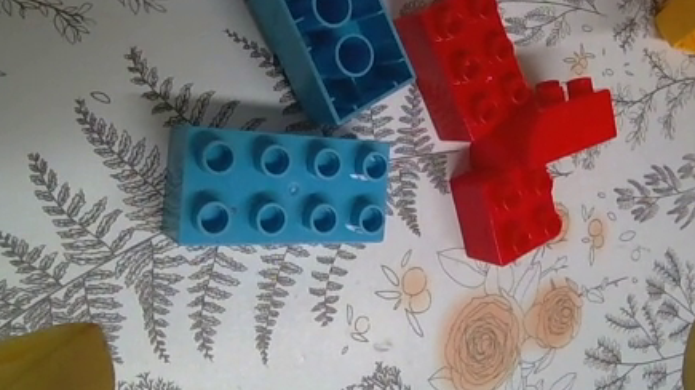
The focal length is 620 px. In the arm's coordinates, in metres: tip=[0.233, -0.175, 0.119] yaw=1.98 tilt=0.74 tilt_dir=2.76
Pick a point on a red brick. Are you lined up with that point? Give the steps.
Red brick: pixel (464, 59)
Spot straight below the gripper: (198, 252)
Gap right in the image: about 0.081 m
Gap up in the image: about 0.060 m
Image right, in the arm's axes = (cos(yaw), sin(yaw)) = (cos(1.98), sin(1.98)) = (-0.398, 0.917)
Image up, in the arm's axes = (-sin(yaw), cos(yaw)) = (-0.917, -0.398)
Move = gap right * image right + gap up * image up = 0.081 * (-0.398, 0.917) + 0.060 * (-0.917, -0.398) = (-0.087, 0.050) m
New position = tip + move = (0.233, -0.175) + (-0.087, 0.050) = (0.146, -0.125) m
Length of the move = sqrt((-0.087)^2 + 0.050^2) = 0.100 m
Lined up (within 0.02 m)? 0.100 >= 0.02, so no
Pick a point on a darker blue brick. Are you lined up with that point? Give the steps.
Darker blue brick: pixel (326, 8)
Spot straight below the gripper: (198, 252)
Gap right in the image: about 0.034 m
Gap up in the image: about 0.073 m
Image right, in the arm's axes = (cos(yaw), sin(yaw)) = (cos(1.98), sin(1.98)) = (-0.398, 0.917)
Image up, in the arm's axes = (-sin(yaw), cos(yaw)) = (-0.917, -0.398)
Move = gap right * image right + gap up * image up = 0.034 * (-0.398, 0.917) + 0.073 * (-0.917, -0.398) = (-0.080, 0.002) m
New position = tip + move = (0.233, -0.175) + (-0.080, 0.002) = (0.153, -0.173) m
Length of the move = sqrt((-0.080)^2 + 0.002^2) = 0.080 m
Lined up (within 0.02 m)? 0.080 >= 0.02, so no
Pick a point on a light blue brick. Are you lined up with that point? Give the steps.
Light blue brick: pixel (280, 186)
Spot straight below the gripper: (198, 252)
Gap right in the image: about 0.018 m
Gap up in the image: about 0.019 m
Image right, in the arm's axes = (cos(yaw), sin(yaw)) = (cos(1.98), sin(1.98)) = (-0.398, 0.917)
Image up, in the arm's axes = (-sin(yaw), cos(yaw)) = (-0.917, -0.398)
Move = gap right * image right + gap up * image up = 0.018 * (-0.398, 0.917) + 0.019 * (-0.917, -0.398) = (-0.025, 0.009) m
New position = tip + move = (0.233, -0.175) + (-0.025, 0.009) = (0.208, -0.166) m
Length of the move = sqrt((-0.025)^2 + 0.009^2) = 0.027 m
Lined up (within 0.02 m)? 0.027 >= 0.02, so no
